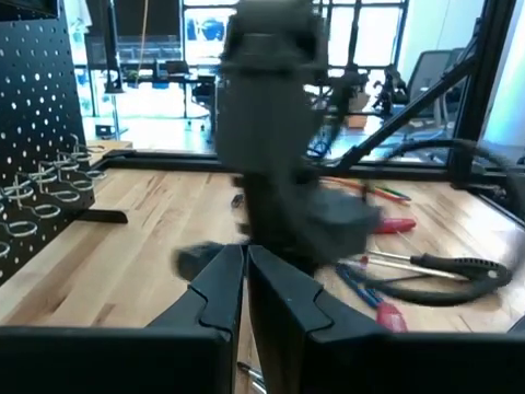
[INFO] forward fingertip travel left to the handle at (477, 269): 255 mm
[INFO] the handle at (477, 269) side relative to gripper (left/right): right
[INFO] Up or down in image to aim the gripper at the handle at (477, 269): down
